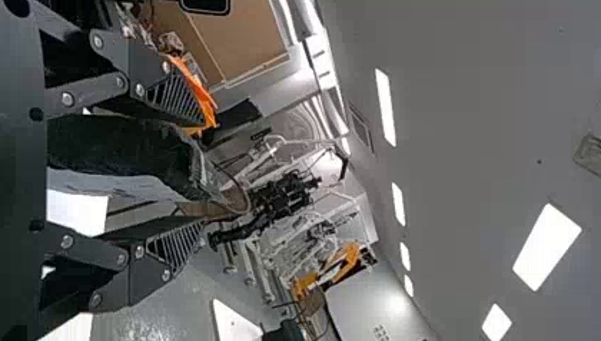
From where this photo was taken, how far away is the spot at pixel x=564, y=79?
173 cm.
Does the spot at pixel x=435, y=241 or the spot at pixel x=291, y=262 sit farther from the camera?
The spot at pixel x=291, y=262.
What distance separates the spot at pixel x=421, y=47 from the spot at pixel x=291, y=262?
403 cm.
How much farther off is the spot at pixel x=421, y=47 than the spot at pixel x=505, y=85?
72 cm.
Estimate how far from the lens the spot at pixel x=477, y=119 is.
260 cm.
